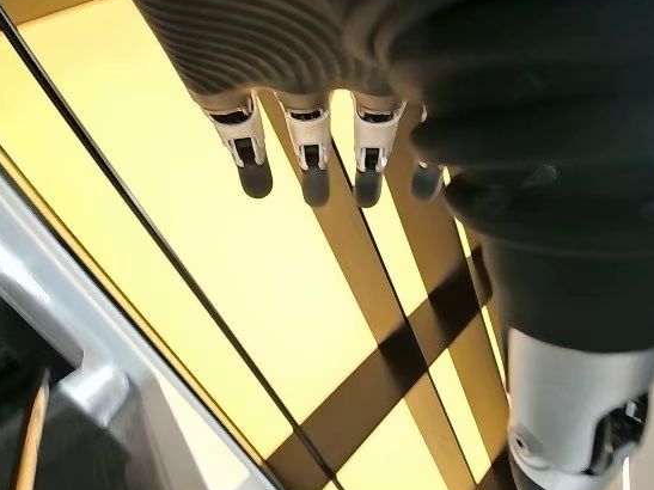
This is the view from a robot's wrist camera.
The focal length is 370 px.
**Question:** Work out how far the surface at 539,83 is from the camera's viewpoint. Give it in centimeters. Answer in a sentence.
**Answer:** The surface at 539,83 sits 5.2 centimeters from the camera.

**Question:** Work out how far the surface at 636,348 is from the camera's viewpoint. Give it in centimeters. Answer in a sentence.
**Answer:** The surface at 636,348 sits 6.7 centimeters from the camera.

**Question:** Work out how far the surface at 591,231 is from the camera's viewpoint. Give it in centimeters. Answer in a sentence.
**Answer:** The surface at 591,231 sits 5.8 centimeters from the camera.

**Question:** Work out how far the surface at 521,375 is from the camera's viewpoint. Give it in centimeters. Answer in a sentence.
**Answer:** The surface at 521,375 sits 8.3 centimeters from the camera.

